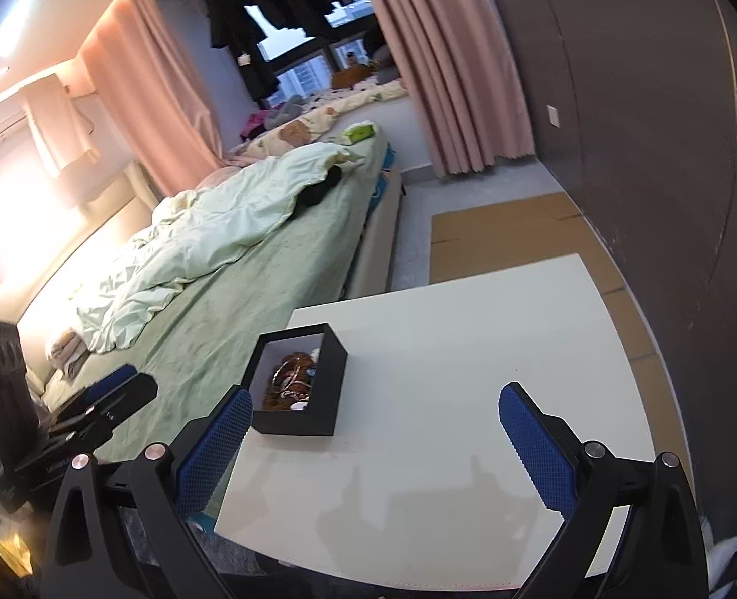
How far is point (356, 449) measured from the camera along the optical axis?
0.294m

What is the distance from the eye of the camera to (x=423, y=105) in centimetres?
139.3

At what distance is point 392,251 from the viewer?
139.9cm

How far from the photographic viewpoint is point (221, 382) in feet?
1.505

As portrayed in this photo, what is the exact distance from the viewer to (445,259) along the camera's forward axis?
1.212 meters

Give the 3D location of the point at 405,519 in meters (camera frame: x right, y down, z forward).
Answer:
(0.032, 0.193, 0.220)

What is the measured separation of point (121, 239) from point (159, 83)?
1.208 meters

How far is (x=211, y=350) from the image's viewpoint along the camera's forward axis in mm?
532

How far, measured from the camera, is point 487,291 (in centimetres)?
38.0

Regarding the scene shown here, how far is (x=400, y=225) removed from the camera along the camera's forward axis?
1.547 m

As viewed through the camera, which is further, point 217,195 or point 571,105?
point 217,195

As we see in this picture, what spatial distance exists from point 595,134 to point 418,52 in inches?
38.62

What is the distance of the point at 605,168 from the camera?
723mm

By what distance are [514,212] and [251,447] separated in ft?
4.390

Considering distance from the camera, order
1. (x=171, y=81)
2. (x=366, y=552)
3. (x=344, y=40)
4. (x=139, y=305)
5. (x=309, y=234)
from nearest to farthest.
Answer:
(x=366, y=552) < (x=309, y=234) < (x=139, y=305) < (x=171, y=81) < (x=344, y=40)

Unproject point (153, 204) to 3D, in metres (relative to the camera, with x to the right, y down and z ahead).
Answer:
(-1.828, -0.797, 2.065)

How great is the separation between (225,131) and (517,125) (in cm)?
213.1

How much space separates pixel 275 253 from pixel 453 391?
59.0 cm

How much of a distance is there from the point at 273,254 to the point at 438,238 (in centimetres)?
81.7

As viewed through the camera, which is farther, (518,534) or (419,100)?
(419,100)

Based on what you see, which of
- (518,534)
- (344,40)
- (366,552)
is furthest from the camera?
(344,40)

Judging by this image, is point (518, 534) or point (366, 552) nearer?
point (518, 534)

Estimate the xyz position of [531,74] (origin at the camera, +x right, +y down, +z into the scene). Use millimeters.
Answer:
(780, -1086, 1038)
